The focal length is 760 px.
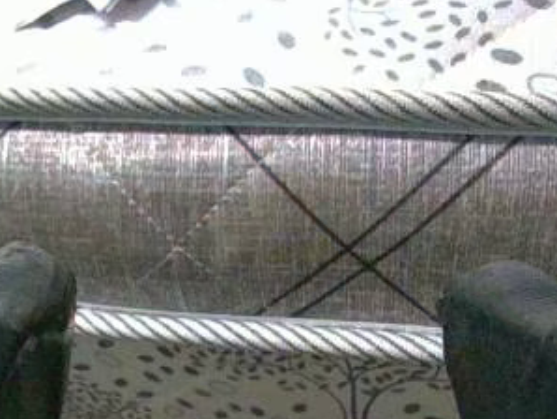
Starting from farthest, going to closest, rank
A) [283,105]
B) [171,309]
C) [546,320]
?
[171,309] → [283,105] → [546,320]

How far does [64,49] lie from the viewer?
0.818 feet

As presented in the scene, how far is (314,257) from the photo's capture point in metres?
0.227

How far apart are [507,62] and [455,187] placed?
0.041 m

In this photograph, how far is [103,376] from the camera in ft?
0.944

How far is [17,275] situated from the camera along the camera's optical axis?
0.285ft

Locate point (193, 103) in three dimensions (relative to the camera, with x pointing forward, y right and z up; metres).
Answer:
(0.219, -0.025, 0.030)

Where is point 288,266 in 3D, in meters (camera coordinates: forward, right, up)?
(0.230, 0.002, -0.017)

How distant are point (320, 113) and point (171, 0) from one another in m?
0.080

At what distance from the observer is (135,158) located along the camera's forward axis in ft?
0.742

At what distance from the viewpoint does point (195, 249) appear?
0.232 metres

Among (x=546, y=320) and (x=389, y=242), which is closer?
(x=546, y=320)

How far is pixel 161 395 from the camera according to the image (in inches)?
11.76

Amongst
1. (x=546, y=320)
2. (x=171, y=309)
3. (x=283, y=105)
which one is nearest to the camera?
(x=546, y=320)

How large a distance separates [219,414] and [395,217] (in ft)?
0.446

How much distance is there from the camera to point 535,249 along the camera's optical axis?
214mm

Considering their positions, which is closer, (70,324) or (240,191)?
(70,324)

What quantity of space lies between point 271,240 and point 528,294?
0.141 metres

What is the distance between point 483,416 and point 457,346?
0.012m

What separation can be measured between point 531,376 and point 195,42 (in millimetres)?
186

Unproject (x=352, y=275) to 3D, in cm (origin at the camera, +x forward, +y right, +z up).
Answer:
(22.8, 2.1, -2.0)

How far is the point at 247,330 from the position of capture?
24.1 centimetres

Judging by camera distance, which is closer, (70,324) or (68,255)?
(70,324)
